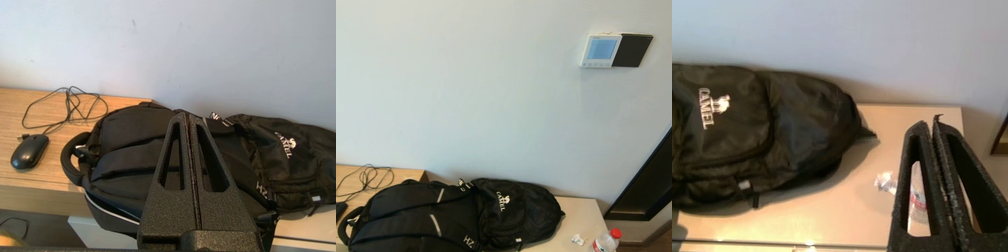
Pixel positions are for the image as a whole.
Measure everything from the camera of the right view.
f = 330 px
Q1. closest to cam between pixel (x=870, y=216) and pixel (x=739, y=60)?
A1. Pixel (x=870, y=216)

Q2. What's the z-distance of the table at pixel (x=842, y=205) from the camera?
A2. 27.3 in

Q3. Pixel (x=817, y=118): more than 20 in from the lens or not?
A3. Yes

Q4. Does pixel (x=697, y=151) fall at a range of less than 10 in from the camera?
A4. No

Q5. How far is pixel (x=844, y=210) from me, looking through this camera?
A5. 27.1 in

